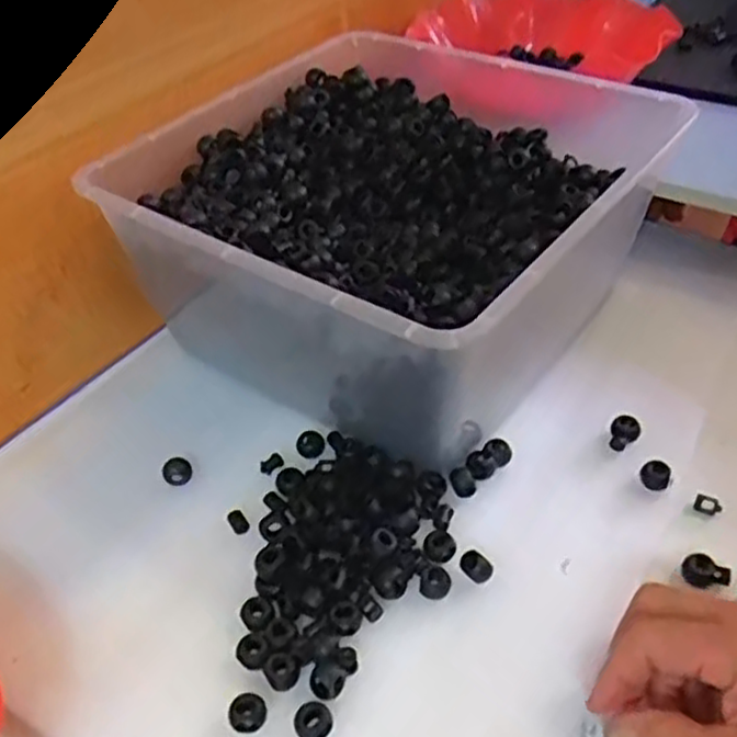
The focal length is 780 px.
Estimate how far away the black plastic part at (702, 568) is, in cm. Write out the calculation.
Edges: (680, 570), (730, 570)
Actual size ≈ 2.7 cm
Size in pixels = 730 - 680 = 50 px
Distance from the camera = focal length · actual size / size in pixels = 780 · 2.7 / 50 = 42.1 cm
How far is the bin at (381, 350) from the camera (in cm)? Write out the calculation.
Edges: (86, 165), (535, 382)
Actual size ≈ 35.3 cm
Size in pixels = √((535 - 86)² + (382 - 165)²) = 499 px
Distance from the camera = focal length · actual size / size in pixels = 780 · 35.3 / 499 = 55.2 cm
